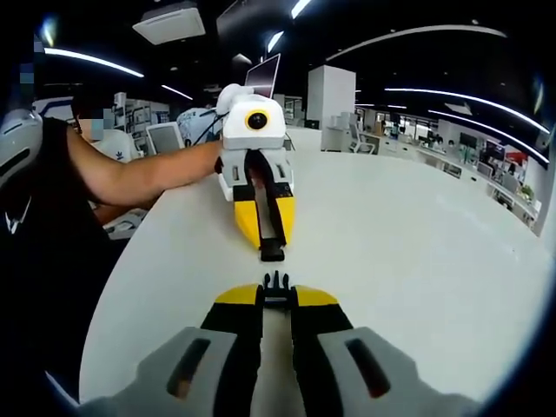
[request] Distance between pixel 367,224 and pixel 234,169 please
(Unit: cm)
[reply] Just about 18.4 cm.
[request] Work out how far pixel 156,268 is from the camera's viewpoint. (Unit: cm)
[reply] Pixel 156,268 sits about 14.5 cm away.
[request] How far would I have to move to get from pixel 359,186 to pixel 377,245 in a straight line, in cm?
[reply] Looks like 19.5 cm.
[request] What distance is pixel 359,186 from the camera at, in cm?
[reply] Approximately 35.0 cm.
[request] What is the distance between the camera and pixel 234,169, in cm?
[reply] Close to 21.5 cm.
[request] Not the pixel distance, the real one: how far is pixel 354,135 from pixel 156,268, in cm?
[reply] Roughly 365.1 cm in a straight line.
